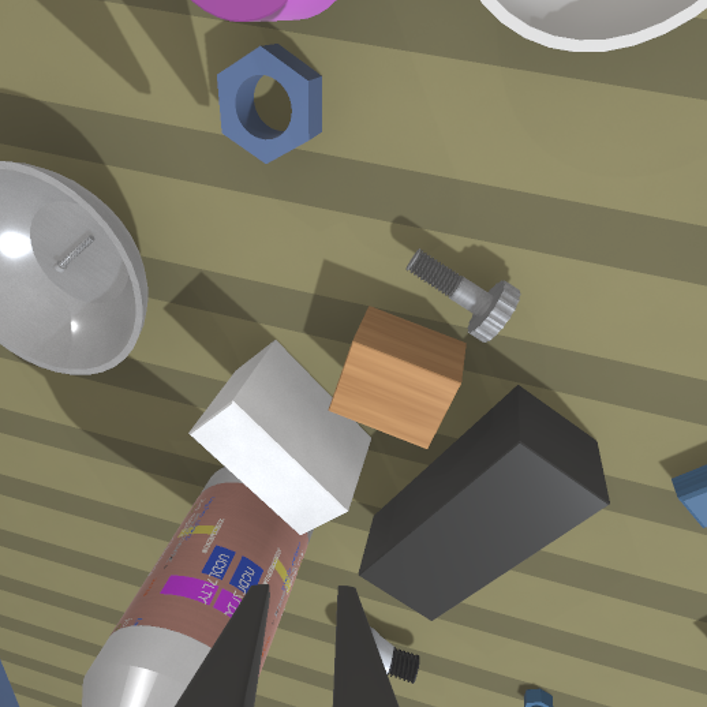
Query: How far from the camera would you say the bottle seen at (189, 609) is in meters?
Result: 0.232
Query: Range to the nut seen at (244, 109) in meters?
Result: 0.202
Query: Does the block seen at (399, 377) lie beyond 0.088 m of the camera? True or false?
Result: true
